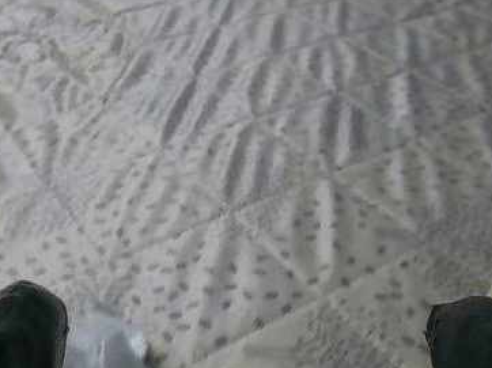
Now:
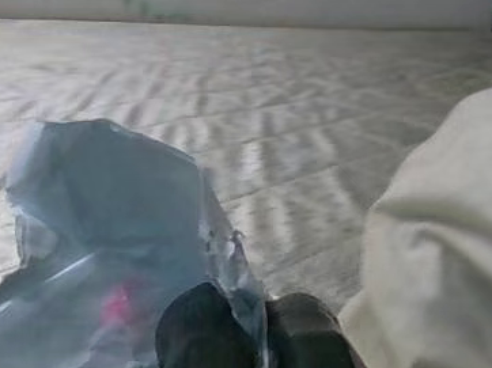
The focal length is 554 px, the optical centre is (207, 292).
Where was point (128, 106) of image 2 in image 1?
[271, 18]
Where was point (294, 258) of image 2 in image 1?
[444, 229]
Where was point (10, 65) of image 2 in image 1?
out of view
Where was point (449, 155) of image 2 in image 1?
out of view
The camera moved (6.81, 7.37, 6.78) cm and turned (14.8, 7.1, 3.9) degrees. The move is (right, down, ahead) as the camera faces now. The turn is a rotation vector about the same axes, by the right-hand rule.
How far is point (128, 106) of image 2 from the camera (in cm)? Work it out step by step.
Match in image 1: (271, 18)
Lens distortion: small
Corrected for the turn = (271, 18) rotated by (-14.8, -7.1, -3.9) degrees = (187, 179)
Disparity in y = 179 − 106 = 73 px
Pixels from centre = 179 − 292 = -113 px
Depth = (focal length × move down − pixels from centre × move ahead) / disparity = (554 × 7.37 − (-113) × 6.78) / 73 = (4082.98 − (-766.14)) / 73 = 4849.12 / 73 = 66.4 cm
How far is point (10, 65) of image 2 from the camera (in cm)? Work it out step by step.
Match in image 1: out of view, so can't triangulate
Depth ≈ 87.1 cm
